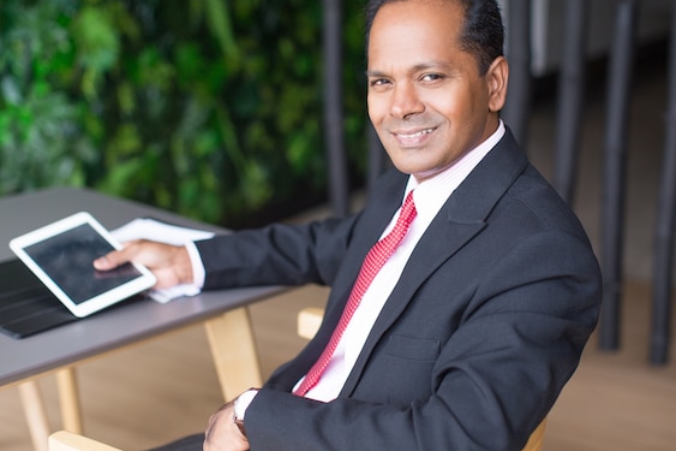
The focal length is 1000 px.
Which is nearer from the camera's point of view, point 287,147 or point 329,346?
point 329,346

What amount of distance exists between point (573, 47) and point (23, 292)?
2.10 meters

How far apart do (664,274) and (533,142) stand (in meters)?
3.35

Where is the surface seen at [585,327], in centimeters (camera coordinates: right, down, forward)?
(33, 14, 132)

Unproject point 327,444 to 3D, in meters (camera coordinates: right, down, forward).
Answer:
(-0.01, 0.29, 1.31)

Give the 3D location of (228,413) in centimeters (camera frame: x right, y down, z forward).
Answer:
(-16, 27, 143)

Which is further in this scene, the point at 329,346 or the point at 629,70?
the point at 629,70

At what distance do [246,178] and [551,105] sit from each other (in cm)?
365

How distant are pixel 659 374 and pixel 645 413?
0.92 feet

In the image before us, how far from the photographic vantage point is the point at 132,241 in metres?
1.86

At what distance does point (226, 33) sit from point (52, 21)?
2.72 ft

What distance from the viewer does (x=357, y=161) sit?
17.4 feet

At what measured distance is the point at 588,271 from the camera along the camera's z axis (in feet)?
4.31

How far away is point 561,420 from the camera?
2985 millimetres

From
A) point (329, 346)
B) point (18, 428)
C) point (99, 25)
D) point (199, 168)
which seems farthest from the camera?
point (199, 168)

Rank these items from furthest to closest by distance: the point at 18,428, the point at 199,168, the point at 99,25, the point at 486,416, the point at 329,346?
1. the point at 199,168
2. the point at 99,25
3. the point at 18,428
4. the point at 329,346
5. the point at 486,416

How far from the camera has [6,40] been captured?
3.64 m

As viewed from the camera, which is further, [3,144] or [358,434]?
[3,144]

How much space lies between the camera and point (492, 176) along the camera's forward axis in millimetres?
1428

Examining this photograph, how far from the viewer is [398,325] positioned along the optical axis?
55.8 inches

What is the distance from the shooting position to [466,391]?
1.24m

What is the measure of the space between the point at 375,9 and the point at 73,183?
261 centimetres

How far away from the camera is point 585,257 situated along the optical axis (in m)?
1.32
